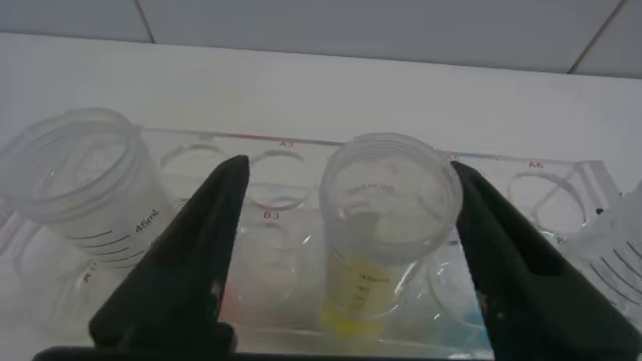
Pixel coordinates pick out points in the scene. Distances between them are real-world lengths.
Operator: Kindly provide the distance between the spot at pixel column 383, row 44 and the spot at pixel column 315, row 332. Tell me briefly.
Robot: I get 24.7 centimeters.
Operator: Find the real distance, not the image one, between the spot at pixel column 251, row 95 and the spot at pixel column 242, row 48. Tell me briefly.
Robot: Straight line: 6.6 centimeters.
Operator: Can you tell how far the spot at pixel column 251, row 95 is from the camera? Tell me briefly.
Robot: Roughly 27.6 centimeters from the viewpoint.
